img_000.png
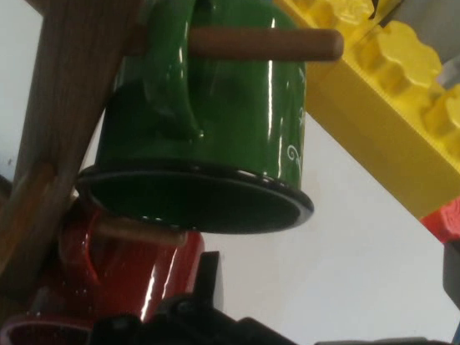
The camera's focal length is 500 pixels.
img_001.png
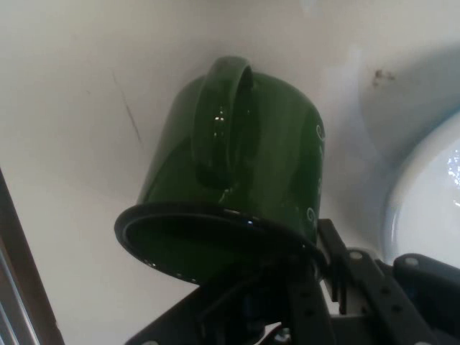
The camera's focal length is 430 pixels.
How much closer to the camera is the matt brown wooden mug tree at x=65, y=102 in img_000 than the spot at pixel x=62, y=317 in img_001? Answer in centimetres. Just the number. 27.9
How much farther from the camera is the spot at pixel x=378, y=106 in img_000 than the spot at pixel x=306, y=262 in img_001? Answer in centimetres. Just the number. 71.1
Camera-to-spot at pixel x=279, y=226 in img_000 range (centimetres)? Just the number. 21.2
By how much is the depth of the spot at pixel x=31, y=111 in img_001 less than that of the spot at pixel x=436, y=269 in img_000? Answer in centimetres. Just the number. 23.6
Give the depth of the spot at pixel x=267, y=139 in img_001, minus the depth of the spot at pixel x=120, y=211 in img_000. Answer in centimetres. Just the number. -6.5
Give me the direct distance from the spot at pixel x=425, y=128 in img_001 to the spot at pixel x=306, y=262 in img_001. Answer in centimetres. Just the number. 13.6
